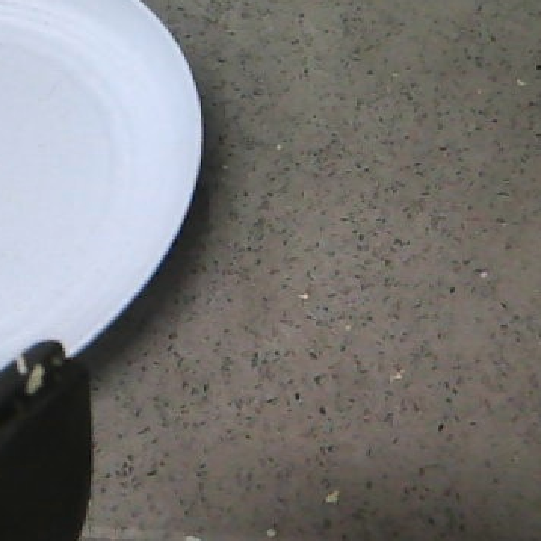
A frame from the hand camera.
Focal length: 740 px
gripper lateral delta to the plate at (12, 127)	left by 12.7 centimeters
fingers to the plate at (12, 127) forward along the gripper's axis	21.0 centimeters
